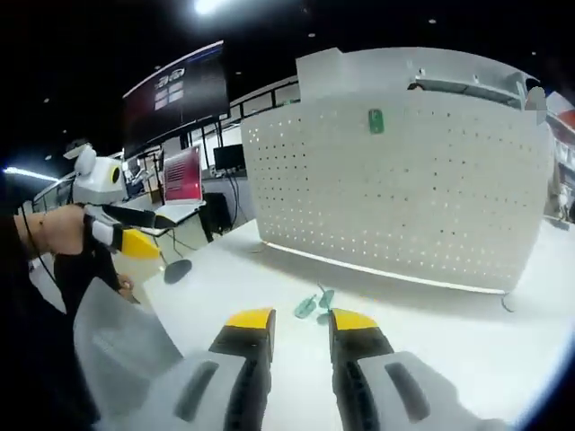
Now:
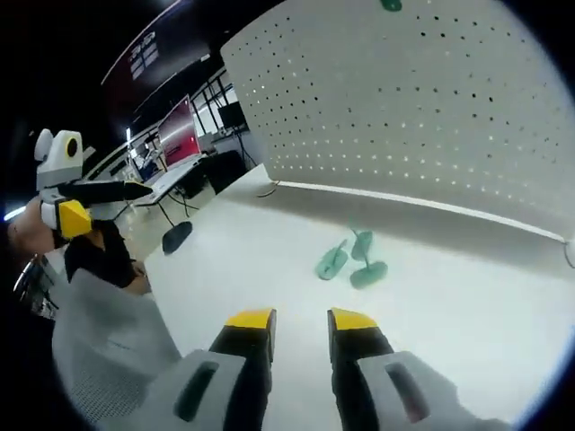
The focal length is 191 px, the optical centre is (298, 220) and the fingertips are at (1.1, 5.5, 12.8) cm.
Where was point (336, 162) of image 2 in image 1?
[315, 237]
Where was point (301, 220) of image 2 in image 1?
[283, 275]
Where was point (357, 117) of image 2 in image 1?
[338, 200]
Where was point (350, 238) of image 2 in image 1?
[318, 293]
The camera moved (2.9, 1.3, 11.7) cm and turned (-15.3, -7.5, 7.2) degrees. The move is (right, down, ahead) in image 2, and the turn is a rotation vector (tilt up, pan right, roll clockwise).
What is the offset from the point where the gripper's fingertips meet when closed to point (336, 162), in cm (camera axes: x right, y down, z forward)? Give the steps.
Same point in image 1: (315, 237)
Lens distortion: too large to triangulate
Depth by eye ~ 31.5 cm
Right of the camera ~ 6.5 cm
Down from the camera ~ -10.0 cm
From the fingertips = (right, down, depth) - fingertips = (6.5, -10.0, 31.5) - (1.1, 5.5, 12.8) = (5.4, -15.5, 18.7) cm
Would closing now pinch that exact spot? no
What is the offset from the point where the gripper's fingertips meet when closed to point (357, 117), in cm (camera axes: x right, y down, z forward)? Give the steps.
Same point in image 1: (338, 200)
Lens distortion: too large to triangulate
Depth by eye ~ 23.6 cm
Right of the camera ~ 8.4 cm
Down from the camera ~ -14.9 cm
From the fingertips = (right, down, depth) - fingertips = (8.4, -14.9, 23.6) - (1.1, 5.5, 12.8) = (7.3, -20.4, 10.8) cm
Would closing now pinch that exact spot? no
